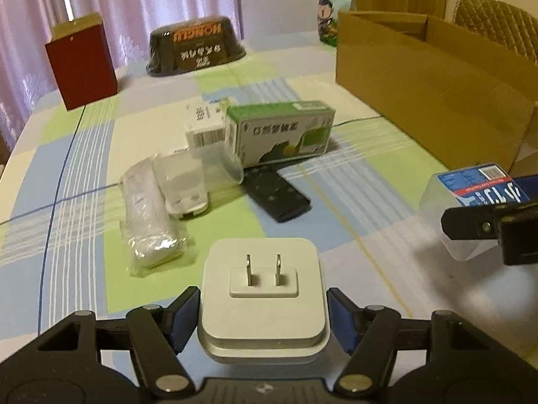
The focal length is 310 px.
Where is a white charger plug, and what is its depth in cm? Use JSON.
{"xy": [263, 298], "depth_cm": 13.1}
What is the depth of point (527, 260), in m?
0.095
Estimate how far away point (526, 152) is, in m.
0.227
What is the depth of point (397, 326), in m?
0.086
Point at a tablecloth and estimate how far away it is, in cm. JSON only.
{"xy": [74, 183], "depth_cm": 33.8}
